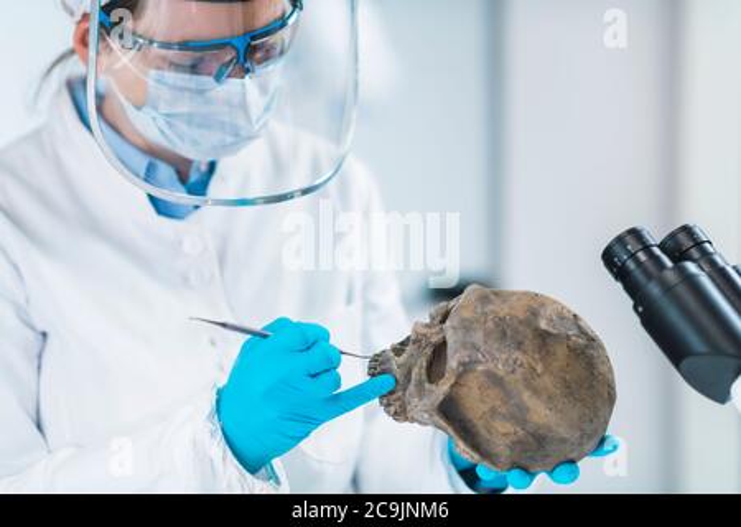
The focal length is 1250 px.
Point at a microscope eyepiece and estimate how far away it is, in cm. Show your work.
Position in the image: (626, 249)
Edge pixels: (605, 265), (647, 231)
Apparent size = √((647 − 605)² + (265 − 231)²) = 54 px
Actual size ≈ 4.2 cm
Depth = focal length × actual size ÷ apparent size = 1250 × 4.2 ÷ 54 = 97.2 cm
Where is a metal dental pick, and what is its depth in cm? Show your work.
Position in the image: (260, 335)
Edge pixels: (191, 318), (371, 358)
Apparent size = √((371 − 191)² + (358 − 318)²) = 184 px
Actual size ≈ 15.3 cm
Depth = focal length × actual size ÷ apparent size = 1250 × 15.3 ÷ 184 = 103.9 cm
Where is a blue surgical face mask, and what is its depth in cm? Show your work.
Position in the image: (205, 112)
Edge pixels: (129, 119), (275, 106)
Apparent size = √((275 − 129)² + (119 − 106)²) = 147 px
Actual size ≈ 13.1 cm
Depth = focal length × actual size ÷ apparent size = 1250 × 13.1 ÷ 147 = 111.4 cm
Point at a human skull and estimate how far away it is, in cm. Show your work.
Position in the image: (504, 379)
Edge pixels: (376, 356), (613, 402)
Apparent size = √((613 − 376)² + (402 − 356)²) = 241 px
Actual size ≈ 18.4 cm
Depth = focal length × actual size ÷ apparent size = 1250 × 18.4 ÷ 241 = 95.4 cm
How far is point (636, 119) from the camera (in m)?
1.29
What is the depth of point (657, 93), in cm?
129.9
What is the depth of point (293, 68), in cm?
124.8
